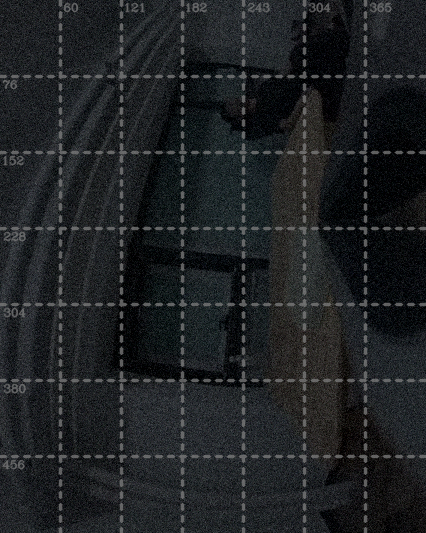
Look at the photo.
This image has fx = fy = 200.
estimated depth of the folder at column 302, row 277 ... 0.66m
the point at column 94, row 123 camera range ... 1.07m
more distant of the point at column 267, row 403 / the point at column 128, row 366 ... the point at column 128, row 366
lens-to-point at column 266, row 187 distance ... 1.76m
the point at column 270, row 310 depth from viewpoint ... 1.21m
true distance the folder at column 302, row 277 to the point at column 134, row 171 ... 1.42m
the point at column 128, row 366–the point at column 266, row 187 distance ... 1.91m
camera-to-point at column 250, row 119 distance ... 1.39m
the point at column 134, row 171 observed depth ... 1.42m
